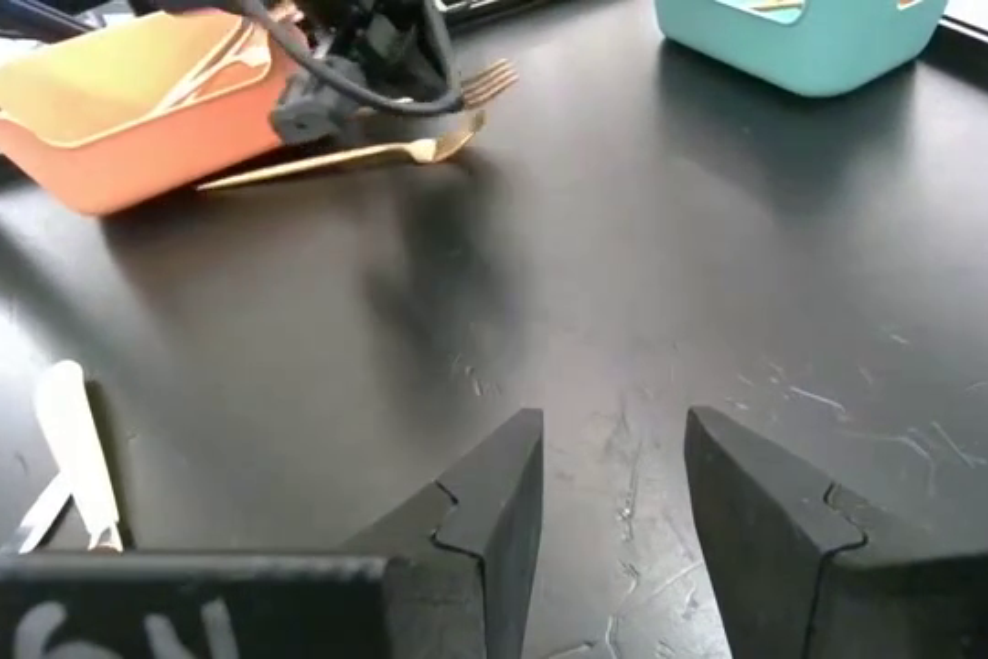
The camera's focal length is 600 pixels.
Listing them right to left as the camera sees them, which should I name first, the gold utensil at (x=429, y=149) or the knife at (x=59, y=401)?
=> The gold utensil
A mislabeled point sits on the knife at (x=59, y=401) although it was supposed to mark the gold utensil at (x=429, y=149). Is the mistake an offset to the right or left?
=> Left
